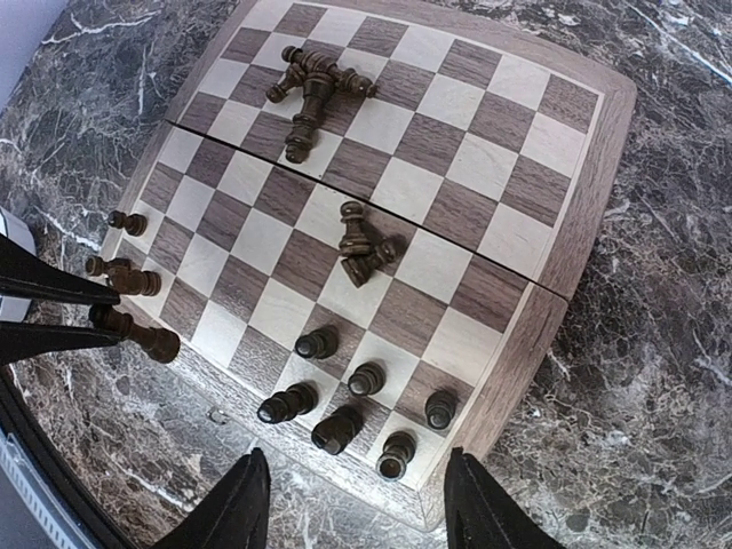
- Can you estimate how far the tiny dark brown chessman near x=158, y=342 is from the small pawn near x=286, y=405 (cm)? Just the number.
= 6.5
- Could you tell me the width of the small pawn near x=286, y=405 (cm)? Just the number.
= 1.3
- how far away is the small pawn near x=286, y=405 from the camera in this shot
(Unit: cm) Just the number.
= 16.9
